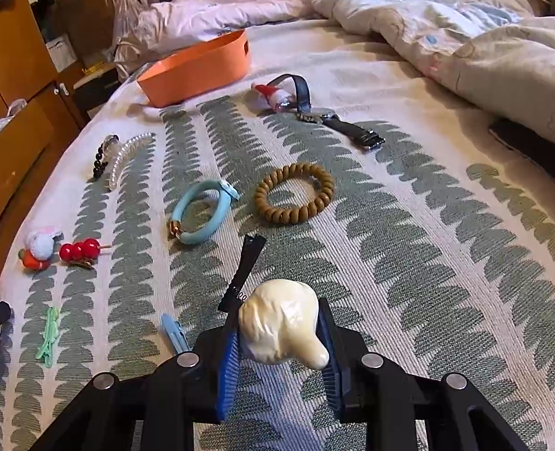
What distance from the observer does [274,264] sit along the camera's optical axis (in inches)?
6.92

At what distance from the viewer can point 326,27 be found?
2.095ft

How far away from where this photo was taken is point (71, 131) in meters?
1.29

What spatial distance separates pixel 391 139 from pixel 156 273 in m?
0.23

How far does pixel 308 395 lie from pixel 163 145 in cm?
34.9

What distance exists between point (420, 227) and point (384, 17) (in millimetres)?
445

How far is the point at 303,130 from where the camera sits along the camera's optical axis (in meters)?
0.26

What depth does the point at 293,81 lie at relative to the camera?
0.30 metres

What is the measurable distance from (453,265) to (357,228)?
67 mm

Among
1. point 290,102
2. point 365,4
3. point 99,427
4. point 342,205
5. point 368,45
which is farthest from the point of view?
point 365,4

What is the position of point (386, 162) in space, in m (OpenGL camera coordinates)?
(0.090, 0.053, -0.223)

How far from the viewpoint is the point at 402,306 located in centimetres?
14.4

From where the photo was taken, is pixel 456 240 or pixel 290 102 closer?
pixel 456 240

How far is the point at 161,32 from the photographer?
2.345 feet

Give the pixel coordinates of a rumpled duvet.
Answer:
(514, 46)

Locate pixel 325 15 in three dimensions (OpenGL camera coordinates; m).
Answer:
(0.144, 0.637, -0.688)

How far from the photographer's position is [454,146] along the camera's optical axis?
23.0 centimetres

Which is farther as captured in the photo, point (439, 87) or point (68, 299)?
point (439, 87)
